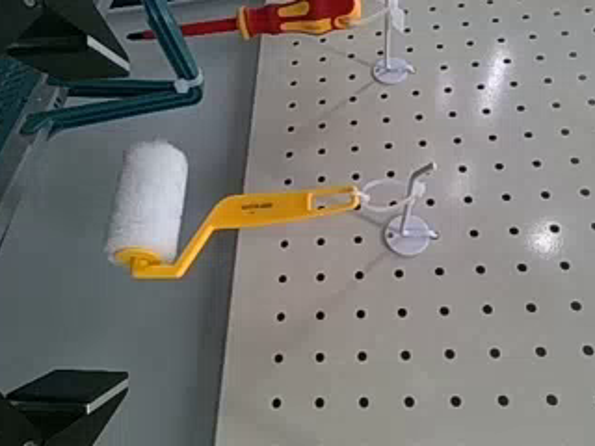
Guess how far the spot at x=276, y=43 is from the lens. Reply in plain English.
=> In camera coordinates, the spot at x=276, y=43 has a depth of 43.1 centimeters.
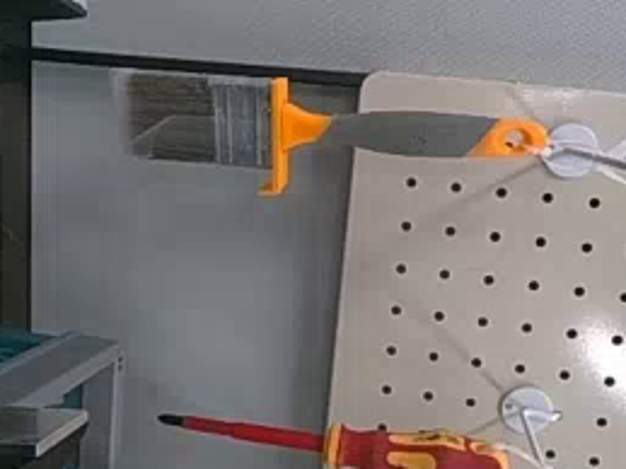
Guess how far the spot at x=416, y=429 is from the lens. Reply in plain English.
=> In camera coordinates, the spot at x=416, y=429 has a depth of 36.7 centimeters.
